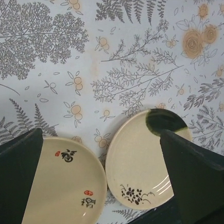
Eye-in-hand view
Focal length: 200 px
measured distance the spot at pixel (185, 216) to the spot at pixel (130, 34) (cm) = 23.2
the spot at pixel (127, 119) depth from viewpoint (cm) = 28.9
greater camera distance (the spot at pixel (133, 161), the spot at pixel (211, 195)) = spot at pixel (133, 161)
